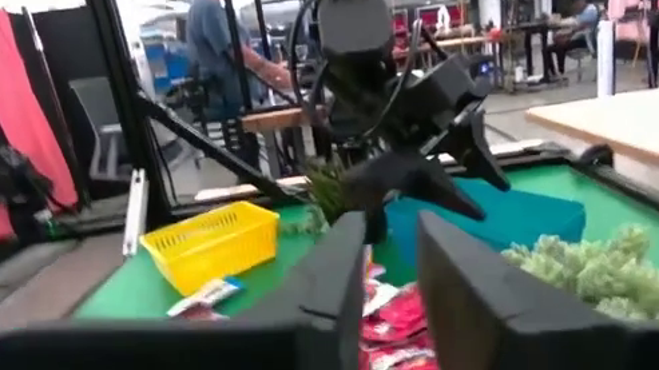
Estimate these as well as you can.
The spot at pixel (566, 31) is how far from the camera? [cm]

400.8 centimeters

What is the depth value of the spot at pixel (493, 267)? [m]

0.073 meters

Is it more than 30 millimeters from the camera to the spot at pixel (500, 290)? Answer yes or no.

Yes

